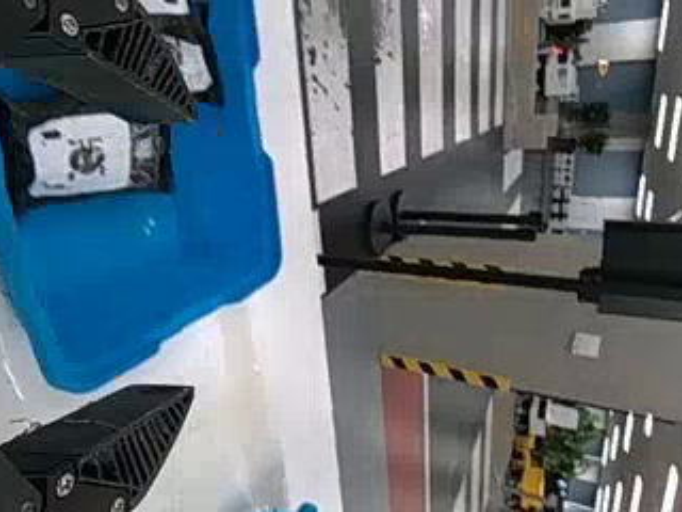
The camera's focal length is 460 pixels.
> the white label located at (x=82, y=144) how wide
(A) 2.4 inches
(B) 1.6 inches
(A) 2.4 inches
> what is distance of the blue tray to the camera
(A) 7.8 inches
(B) 15.4 inches
(C) 30.6 inches
(D) 60.8 inches
(B) 15.4 inches
> What distance is there between the blue tray located at (x=122, y=263) and the white label located at (x=82, y=144)?
(A) 7.9 inches
(B) 5.0 inches
(B) 5.0 inches
